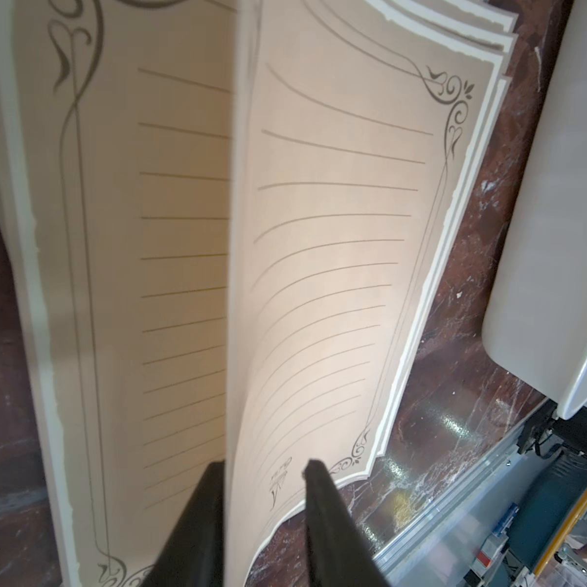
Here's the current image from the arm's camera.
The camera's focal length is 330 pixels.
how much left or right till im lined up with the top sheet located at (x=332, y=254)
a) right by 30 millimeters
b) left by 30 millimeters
a
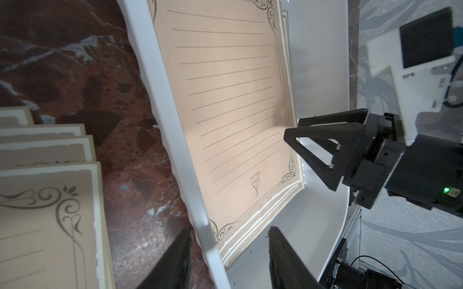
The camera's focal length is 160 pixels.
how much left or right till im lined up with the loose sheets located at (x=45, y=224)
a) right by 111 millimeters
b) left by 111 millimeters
b
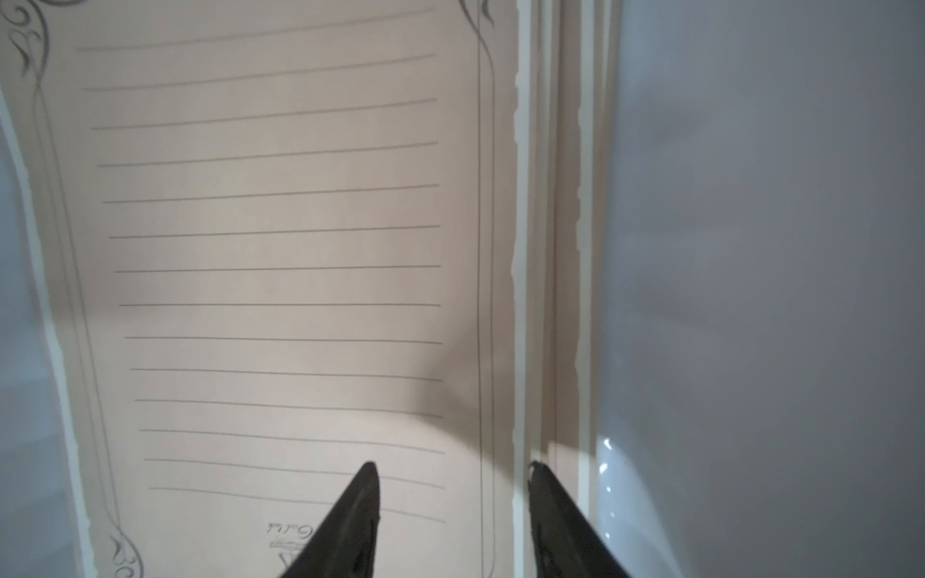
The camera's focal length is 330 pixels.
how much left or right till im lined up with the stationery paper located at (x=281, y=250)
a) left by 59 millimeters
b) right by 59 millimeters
a
